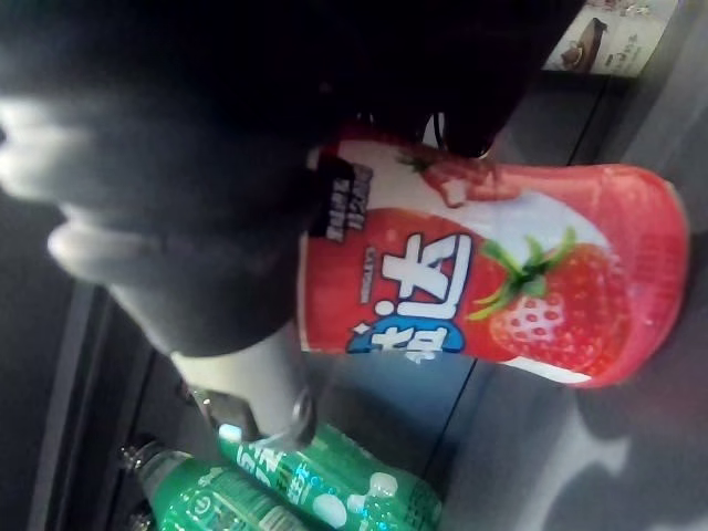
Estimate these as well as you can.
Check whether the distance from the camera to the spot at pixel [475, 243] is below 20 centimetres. yes
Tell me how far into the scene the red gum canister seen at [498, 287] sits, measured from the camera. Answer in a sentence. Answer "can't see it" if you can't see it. The z-distance from the camera to the red gum canister seen at [498, 287] is 7.8 centimetres.
